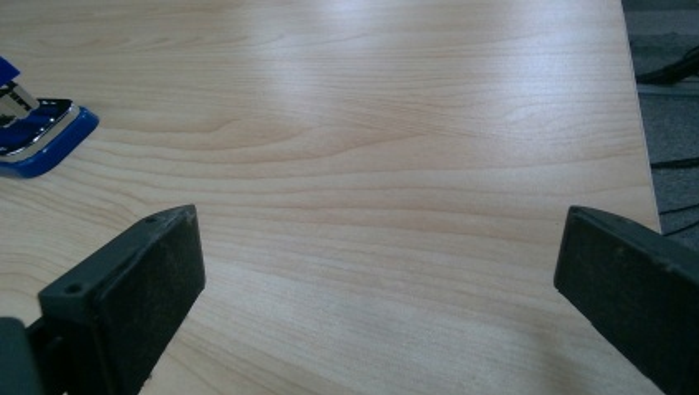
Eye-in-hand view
distance between the stapler at (38, 128) and the surface at (271, 40): 160mm
the stapler at (38, 128) z distance from camera: 216mm
the surface at (370, 303) vs the surface at (485, 108) farther: The surface at (485, 108)
